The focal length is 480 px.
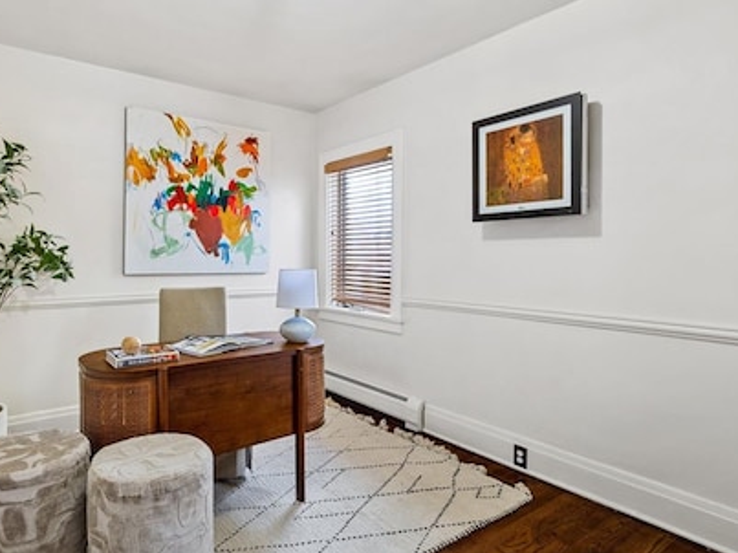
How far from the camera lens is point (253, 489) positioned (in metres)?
2.48

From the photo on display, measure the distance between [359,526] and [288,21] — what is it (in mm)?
2629

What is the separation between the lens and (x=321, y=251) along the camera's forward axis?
4.35 meters

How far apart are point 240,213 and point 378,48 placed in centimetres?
163

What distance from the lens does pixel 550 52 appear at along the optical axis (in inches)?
108

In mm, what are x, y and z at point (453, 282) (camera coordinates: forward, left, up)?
(3282, -518, -33)

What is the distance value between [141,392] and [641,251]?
234 centimetres

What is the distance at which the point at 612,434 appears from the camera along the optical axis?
8.49ft

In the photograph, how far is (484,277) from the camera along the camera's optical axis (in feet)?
10.2

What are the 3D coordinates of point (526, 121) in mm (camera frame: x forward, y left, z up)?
(2789, -837, 860)

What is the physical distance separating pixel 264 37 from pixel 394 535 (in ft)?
9.05

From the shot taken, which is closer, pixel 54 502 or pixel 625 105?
pixel 54 502

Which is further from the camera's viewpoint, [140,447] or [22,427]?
[22,427]

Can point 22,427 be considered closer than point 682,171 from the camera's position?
No

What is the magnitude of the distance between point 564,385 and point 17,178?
3.45 meters

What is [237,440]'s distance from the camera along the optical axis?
217cm

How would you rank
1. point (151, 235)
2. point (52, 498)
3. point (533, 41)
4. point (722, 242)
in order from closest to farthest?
point (52, 498), point (722, 242), point (533, 41), point (151, 235)

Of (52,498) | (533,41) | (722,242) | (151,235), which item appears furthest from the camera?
(151,235)

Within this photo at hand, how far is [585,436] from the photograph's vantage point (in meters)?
2.68

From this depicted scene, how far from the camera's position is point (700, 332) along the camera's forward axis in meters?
2.31

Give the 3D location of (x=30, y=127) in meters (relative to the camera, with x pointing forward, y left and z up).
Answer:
(2.78, 2.20, 0.97)

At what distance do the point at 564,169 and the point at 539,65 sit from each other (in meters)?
0.64

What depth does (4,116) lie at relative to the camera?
2679 mm
